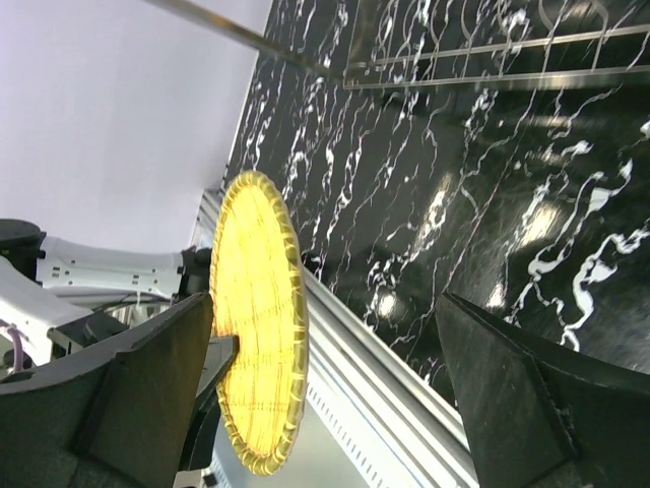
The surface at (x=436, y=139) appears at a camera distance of 18 inches.
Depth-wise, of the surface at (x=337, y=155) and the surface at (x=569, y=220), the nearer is the surface at (x=569, y=220).
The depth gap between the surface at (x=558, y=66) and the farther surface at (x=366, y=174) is 7 inches.
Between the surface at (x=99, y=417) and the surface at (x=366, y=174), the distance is 20 inches.
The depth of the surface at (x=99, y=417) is 3 inches.
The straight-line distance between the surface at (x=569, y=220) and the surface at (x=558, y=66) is 6 inches.
